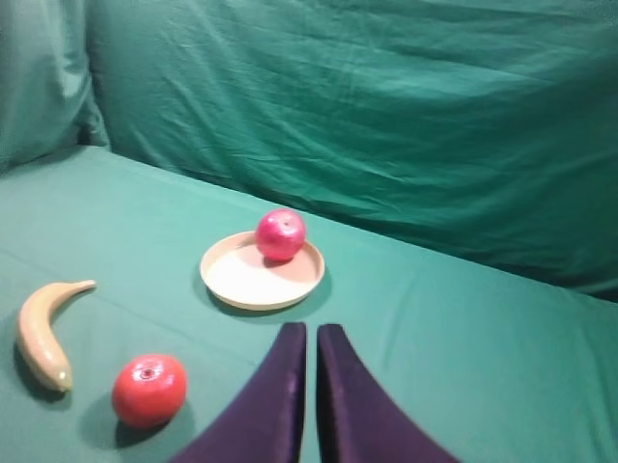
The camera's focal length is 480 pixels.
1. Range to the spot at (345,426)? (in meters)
Approx. 0.075 m
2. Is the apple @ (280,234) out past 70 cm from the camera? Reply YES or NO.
NO
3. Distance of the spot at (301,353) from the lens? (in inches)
Approx. 3.9 in
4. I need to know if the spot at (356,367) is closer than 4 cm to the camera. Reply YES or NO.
NO
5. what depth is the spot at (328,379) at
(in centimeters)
Approx. 9.0 cm
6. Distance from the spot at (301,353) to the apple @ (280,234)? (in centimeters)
Approx. 40.6 cm
